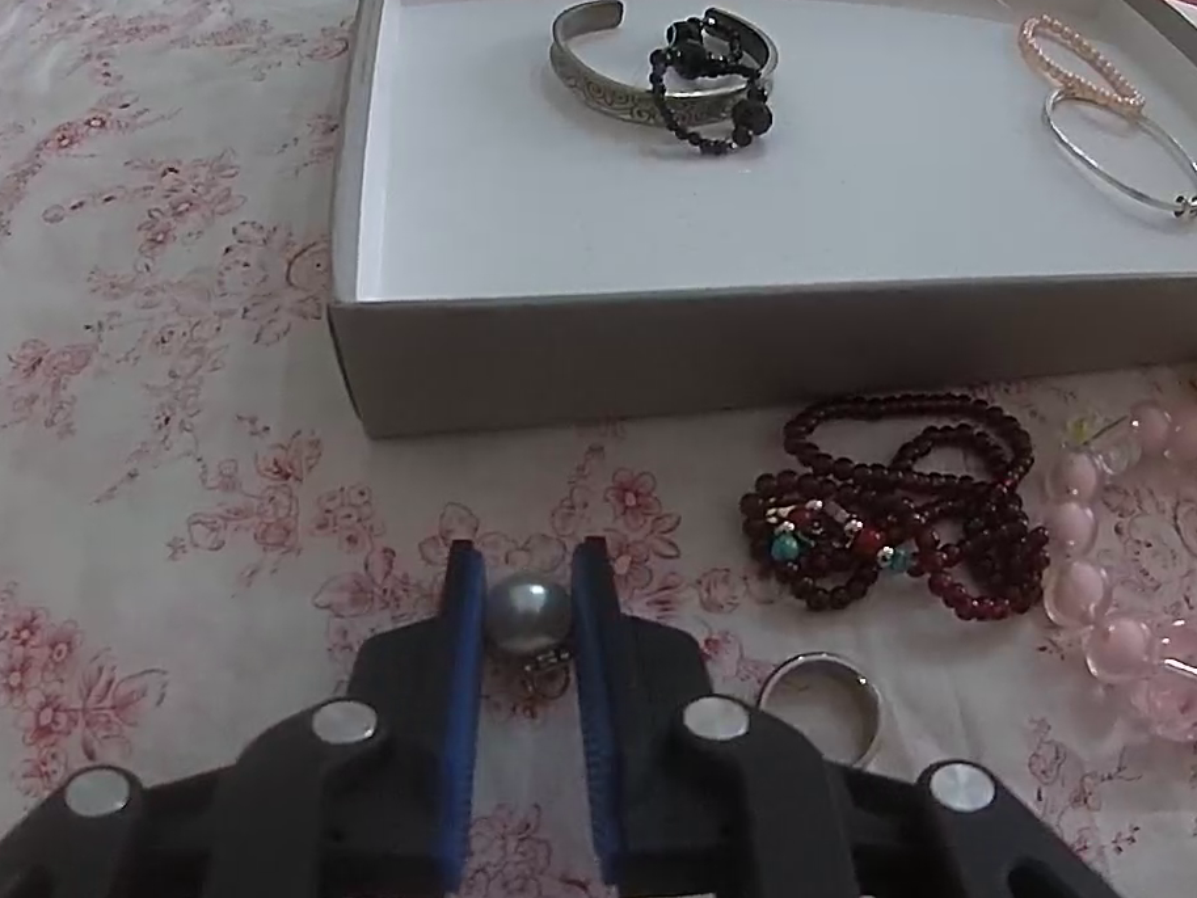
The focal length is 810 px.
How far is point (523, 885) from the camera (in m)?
0.098
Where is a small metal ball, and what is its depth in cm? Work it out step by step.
Location: (527, 610)
Opposite edges: (527, 574), (527, 658)
Apparent size = 658 - 574 = 84 px
Actual size ≈ 1.3 cm
Depth = focal length × actual size / apparent size = 810 × 1.3 / 84 = 12.5 cm
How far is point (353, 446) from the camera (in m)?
0.146
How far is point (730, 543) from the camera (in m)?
0.133
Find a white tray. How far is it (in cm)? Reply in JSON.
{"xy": [906, 231], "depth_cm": 18.2}
